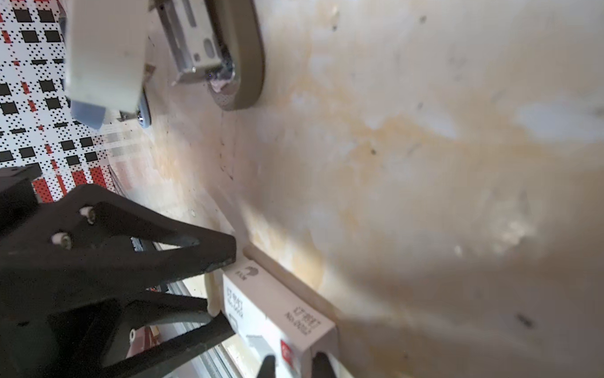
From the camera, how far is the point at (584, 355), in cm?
4.5 centimetres
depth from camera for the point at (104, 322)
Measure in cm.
13.7 centimetres
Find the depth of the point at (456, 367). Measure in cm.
6.3 centimetres
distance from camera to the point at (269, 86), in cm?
9.1 centimetres
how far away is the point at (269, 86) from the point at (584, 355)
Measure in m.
0.087 metres
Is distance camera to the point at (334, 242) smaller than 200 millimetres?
yes
